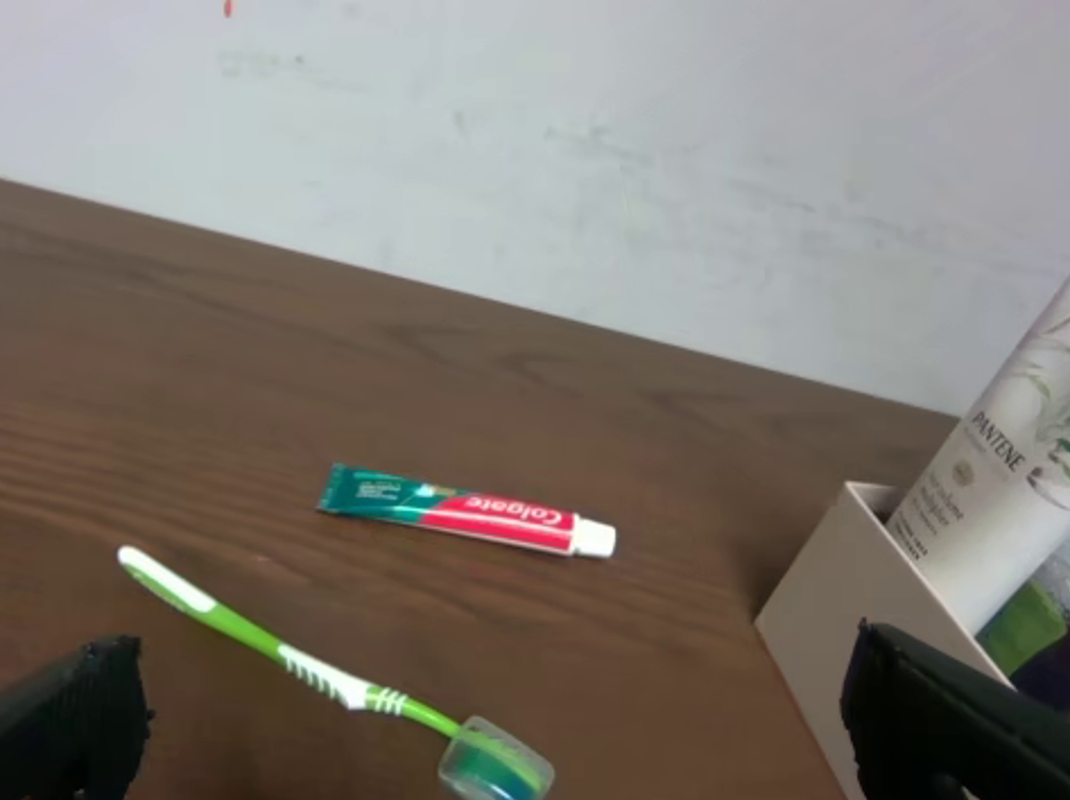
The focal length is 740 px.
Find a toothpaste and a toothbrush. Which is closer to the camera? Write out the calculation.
Toothpaste: pixel (392, 498), depth ~ 36.2 cm
Toothbrush: pixel (498, 771), depth ~ 25.2 cm
Compare the depths: 25.2 < 36.2
Answer: toothbrush
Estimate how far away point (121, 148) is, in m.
0.574
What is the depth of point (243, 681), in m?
0.273
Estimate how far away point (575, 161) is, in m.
0.559
